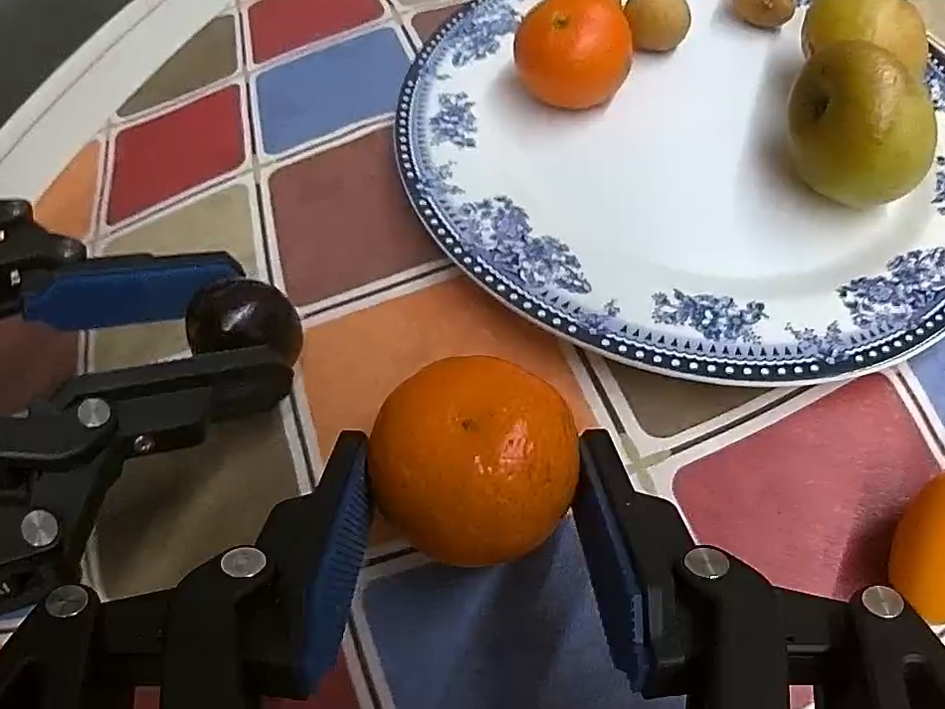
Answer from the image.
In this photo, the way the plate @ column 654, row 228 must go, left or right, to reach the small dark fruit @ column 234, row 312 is left.
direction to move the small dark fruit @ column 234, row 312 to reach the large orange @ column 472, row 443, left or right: right
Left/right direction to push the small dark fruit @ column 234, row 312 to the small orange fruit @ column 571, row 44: right.
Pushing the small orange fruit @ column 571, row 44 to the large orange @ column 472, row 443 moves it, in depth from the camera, closer
